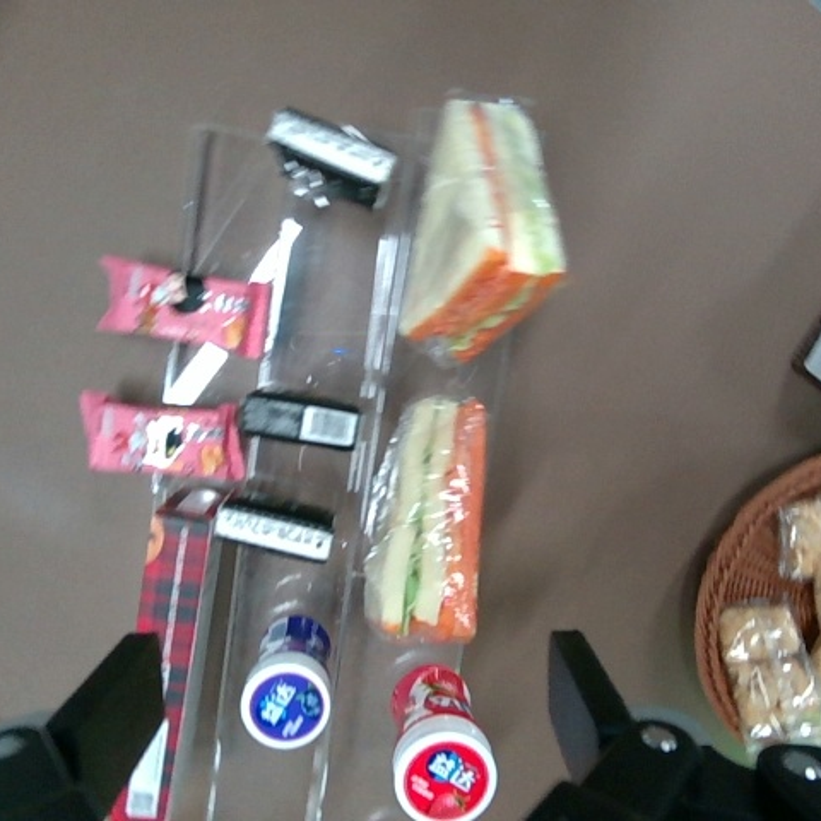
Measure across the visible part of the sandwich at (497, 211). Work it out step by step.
True size ≈ 15.1 cm
Edges: (468, 360), (519, 107)
Size in the image = √((519 − 468)² + (360 − 107)²) = 258 px
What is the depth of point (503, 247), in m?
0.30
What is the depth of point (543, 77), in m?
0.54
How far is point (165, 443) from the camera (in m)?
0.48
